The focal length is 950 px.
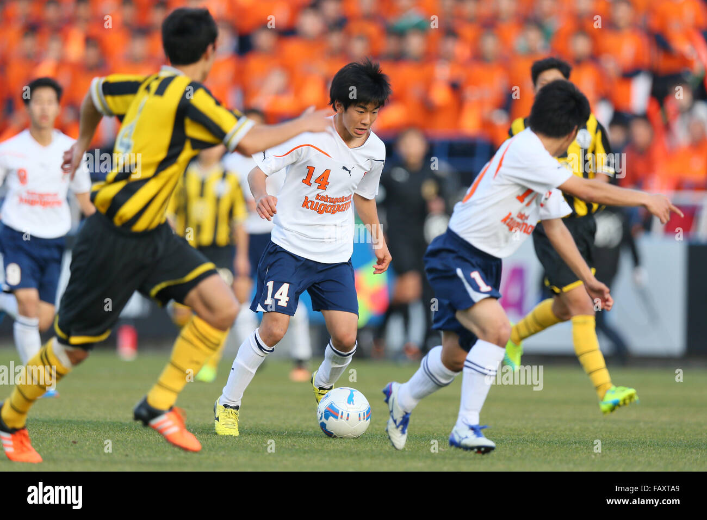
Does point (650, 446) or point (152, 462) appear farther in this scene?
point (650, 446)

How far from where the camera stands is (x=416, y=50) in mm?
14758

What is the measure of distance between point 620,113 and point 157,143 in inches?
392

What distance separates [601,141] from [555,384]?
3.69 meters

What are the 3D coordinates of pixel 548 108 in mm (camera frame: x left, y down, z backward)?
(-1102, -856, -5363)

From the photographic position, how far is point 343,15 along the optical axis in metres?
16.7

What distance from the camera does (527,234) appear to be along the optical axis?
18.5 ft

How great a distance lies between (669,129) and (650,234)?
2.09 m

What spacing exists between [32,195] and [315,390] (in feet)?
10.8

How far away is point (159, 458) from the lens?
187 inches

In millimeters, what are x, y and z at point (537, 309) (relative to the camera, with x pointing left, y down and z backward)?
(-1456, 389, -7504)

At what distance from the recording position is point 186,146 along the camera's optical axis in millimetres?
4602

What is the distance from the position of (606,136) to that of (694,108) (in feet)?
22.4

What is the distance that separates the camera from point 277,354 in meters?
13.2

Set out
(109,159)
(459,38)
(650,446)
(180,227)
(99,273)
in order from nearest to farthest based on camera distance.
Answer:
1. (99,273)
2. (650,446)
3. (180,227)
4. (109,159)
5. (459,38)

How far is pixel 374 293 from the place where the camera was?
41.3ft

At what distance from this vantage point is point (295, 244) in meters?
5.98

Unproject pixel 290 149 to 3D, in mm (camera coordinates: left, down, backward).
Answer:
(391, -683, -5852)

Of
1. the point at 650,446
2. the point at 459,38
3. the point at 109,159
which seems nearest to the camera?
the point at 650,446

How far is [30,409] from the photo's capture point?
23.1ft

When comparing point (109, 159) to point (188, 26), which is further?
point (109, 159)

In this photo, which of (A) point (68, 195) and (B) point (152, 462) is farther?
(A) point (68, 195)

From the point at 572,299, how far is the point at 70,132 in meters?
10.8
